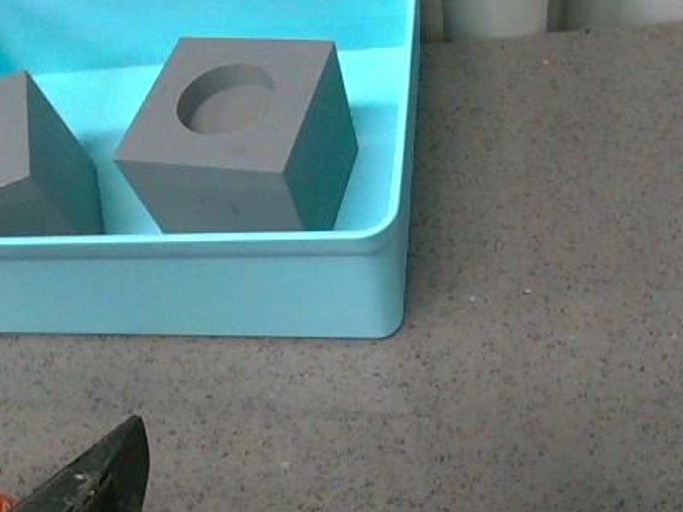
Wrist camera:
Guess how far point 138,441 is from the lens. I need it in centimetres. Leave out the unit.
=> 9.3
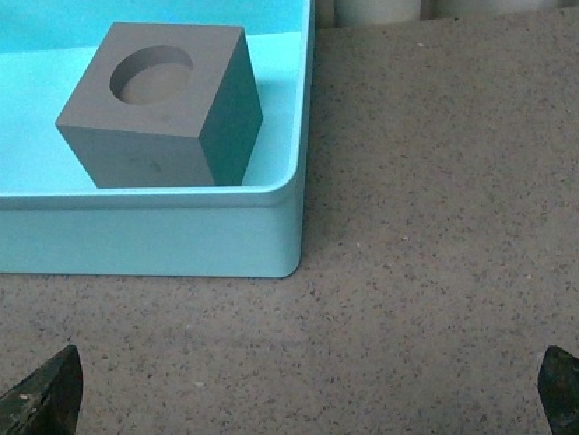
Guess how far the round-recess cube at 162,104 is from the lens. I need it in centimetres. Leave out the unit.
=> 30.6
